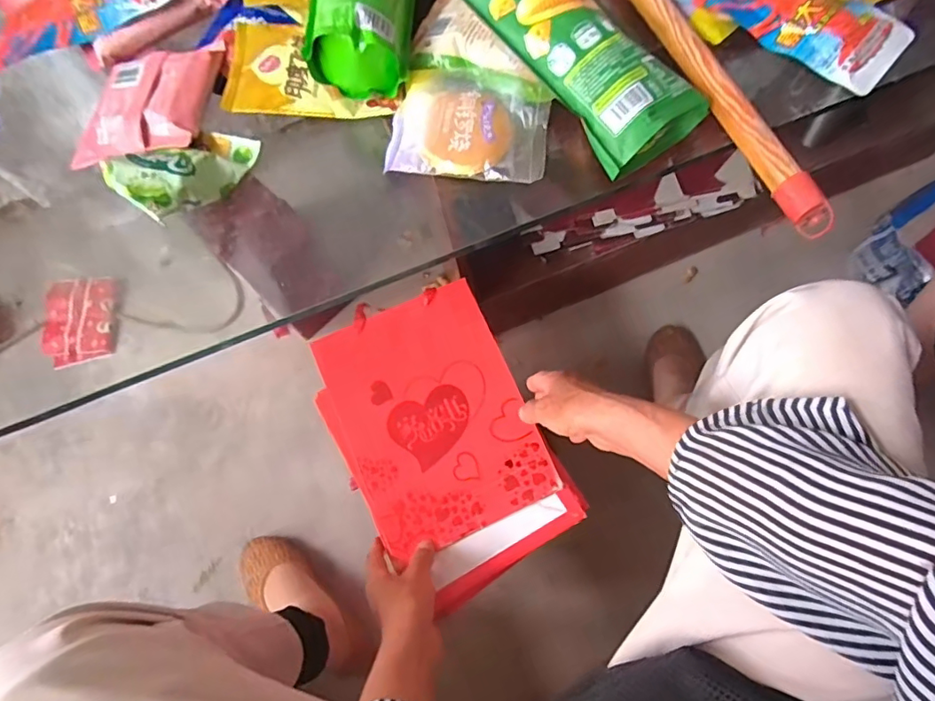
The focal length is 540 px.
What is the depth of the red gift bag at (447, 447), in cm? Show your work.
Endpoints: (361, 311), (502, 575)
Real size ~ 31.9 cm
Apparent size = sqrt((502 - 361)**2 + (575 - 311)**2) = 299 px
Distance = focal length * real size / apparent size = 540 * 31.9 / 299 = 57.6 cm
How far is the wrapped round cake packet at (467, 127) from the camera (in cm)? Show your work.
Endpoints: (392, 119), (547, 133)
Real size ~ 12.7 cm
Apparent size = sqrt((547 - 392)**2 + (133 - 119)**2) = 156 px
Distance = focal length * real size / apparent size = 540 * 12.7 / 156 = 44.0 cm
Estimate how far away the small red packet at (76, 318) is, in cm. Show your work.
Endpoints: (79, 278), (79, 364)
Real size ~ 14.9 cm
Apparent size = 364 - 278 = 86 px
Distance = focal length * real size / apparent size = 540 * 14.9 / 86 = 93.6 cm
